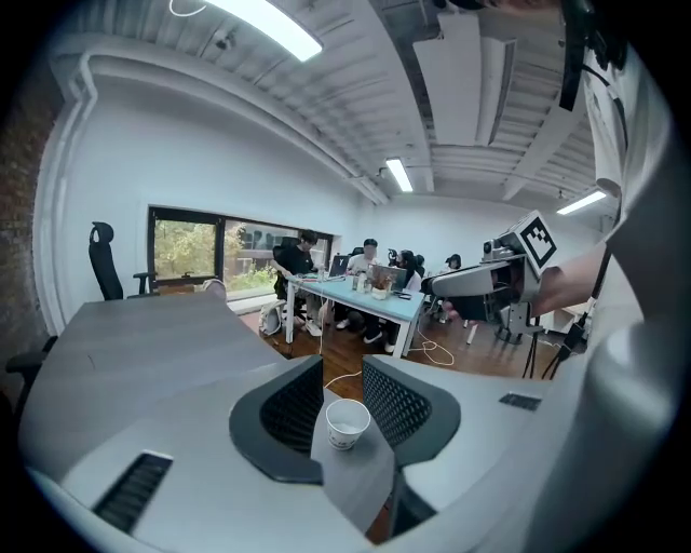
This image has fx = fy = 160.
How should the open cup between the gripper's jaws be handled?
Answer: It should be gripped gently and kept upright, so that it is not crushed and any contents do not spill.
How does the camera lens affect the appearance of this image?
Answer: The wide-angle lens bends straight lines into curves and leaves the corners of the image dark.
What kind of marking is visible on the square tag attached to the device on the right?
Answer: The tag bears a black-and-white, block-patterned fiducial marker.
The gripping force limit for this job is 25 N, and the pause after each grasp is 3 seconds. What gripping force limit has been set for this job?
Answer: The gripping force limit has been set to 25 N.
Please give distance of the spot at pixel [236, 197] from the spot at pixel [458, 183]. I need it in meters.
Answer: About 4.45 metres, straight-line.
